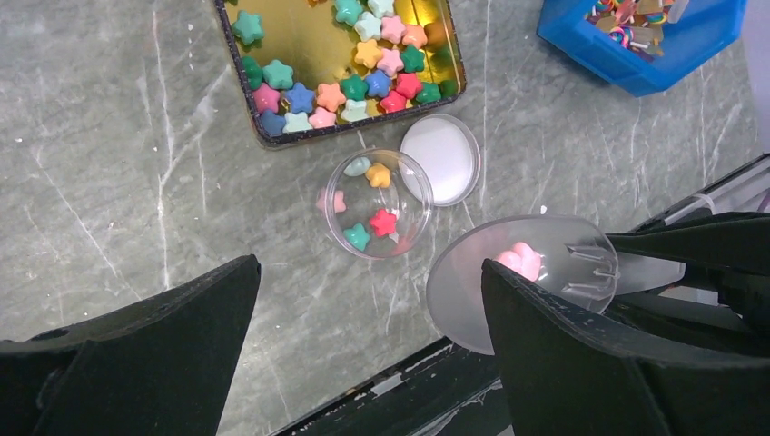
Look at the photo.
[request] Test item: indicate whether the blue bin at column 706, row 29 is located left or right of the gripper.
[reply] right
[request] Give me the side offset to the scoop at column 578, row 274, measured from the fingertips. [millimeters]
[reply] 109 to the right
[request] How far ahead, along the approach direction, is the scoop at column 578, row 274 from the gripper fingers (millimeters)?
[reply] 28
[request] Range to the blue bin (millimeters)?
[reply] 379
